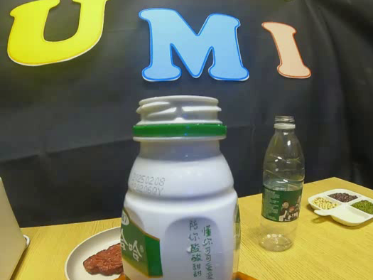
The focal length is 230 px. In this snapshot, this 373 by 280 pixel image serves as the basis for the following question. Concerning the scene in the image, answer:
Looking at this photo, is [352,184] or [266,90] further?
[266,90]

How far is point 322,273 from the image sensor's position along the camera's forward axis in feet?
0.71

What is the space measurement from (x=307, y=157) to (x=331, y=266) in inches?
25.43

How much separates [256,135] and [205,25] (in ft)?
1.43

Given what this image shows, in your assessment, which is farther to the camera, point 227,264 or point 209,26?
point 209,26

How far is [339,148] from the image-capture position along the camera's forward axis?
888 millimetres

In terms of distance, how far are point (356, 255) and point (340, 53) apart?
3.342 ft

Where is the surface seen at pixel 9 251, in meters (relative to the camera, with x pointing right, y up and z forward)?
(-0.267, -0.169, 0.229)

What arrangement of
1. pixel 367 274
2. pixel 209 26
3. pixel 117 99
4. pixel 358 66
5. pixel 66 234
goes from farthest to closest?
pixel 358 66 > pixel 209 26 > pixel 117 99 > pixel 66 234 > pixel 367 274

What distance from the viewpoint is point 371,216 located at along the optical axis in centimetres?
31.8

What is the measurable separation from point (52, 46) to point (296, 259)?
0.71 metres

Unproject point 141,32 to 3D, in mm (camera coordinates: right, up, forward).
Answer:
(-121, 346, 570)

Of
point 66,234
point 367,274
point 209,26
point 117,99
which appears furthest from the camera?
point 209,26

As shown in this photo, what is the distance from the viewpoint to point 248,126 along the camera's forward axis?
0.70 m

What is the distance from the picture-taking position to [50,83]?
482mm

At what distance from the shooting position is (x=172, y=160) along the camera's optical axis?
0.281 ft

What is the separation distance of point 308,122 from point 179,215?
2.858 ft

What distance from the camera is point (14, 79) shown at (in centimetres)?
44.2

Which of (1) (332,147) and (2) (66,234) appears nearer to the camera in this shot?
(2) (66,234)

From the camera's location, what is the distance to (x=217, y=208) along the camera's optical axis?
0.08m

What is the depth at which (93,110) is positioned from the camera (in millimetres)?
525

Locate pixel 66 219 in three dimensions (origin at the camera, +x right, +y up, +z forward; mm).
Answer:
(-304, -214, 493)

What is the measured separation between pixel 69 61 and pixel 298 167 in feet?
1.82
